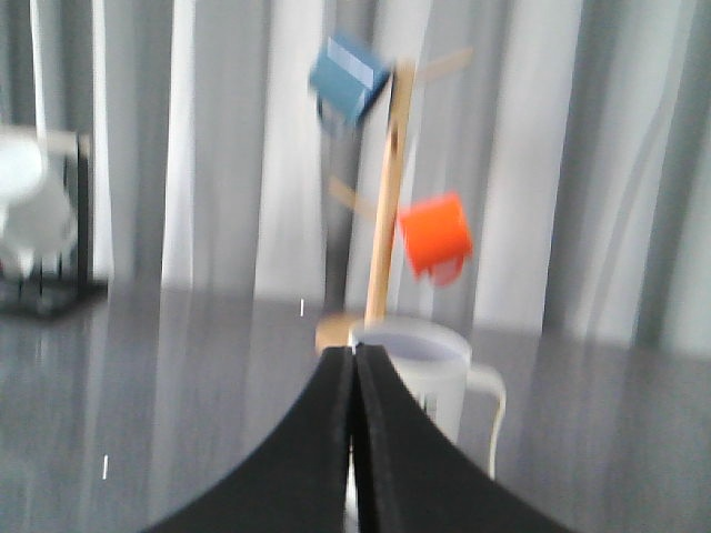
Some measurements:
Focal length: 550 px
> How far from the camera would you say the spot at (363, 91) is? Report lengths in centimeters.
Looks like 56 cm.
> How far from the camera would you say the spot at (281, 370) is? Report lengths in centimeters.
Looks like 54 cm.
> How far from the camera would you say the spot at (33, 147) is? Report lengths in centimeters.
Looks like 57 cm.
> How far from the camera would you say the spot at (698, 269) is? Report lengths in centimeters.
Looks like 74 cm.
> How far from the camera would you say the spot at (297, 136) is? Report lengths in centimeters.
Looks like 75 cm.
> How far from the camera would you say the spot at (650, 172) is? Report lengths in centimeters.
Looks like 71 cm.
